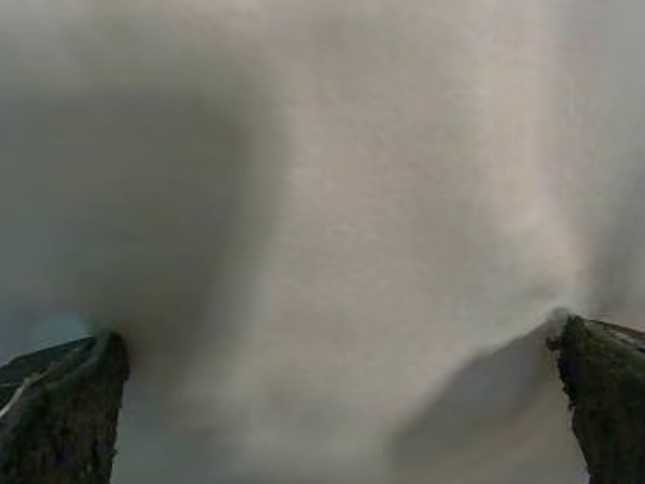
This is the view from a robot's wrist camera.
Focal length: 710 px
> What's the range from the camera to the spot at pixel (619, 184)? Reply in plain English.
In camera coordinates, the spot at pixel (619, 184) has a depth of 92 millimeters.
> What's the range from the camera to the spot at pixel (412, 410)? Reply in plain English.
In camera coordinates, the spot at pixel (412, 410) has a depth of 110 millimeters.
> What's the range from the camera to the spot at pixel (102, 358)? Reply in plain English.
In camera coordinates, the spot at pixel (102, 358) has a depth of 90 millimeters.
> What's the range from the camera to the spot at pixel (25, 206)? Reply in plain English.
In camera coordinates, the spot at pixel (25, 206) has a depth of 87 millimeters.
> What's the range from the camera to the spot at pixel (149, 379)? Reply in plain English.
In camera coordinates, the spot at pixel (149, 379) has a depth of 104 millimeters.
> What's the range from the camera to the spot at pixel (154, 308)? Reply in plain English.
In camera coordinates, the spot at pixel (154, 308) has a depth of 97 millimeters.
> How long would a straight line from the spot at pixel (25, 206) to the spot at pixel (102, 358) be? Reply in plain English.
In the real scene, the spot at pixel (25, 206) and the spot at pixel (102, 358) are separated by 22 millimeters, point to point.
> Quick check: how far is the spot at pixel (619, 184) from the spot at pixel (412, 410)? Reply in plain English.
Measured point to point, the spot at pixel (619, 184) and the spot at pixel (412, 410) are 45 millimeters apart.
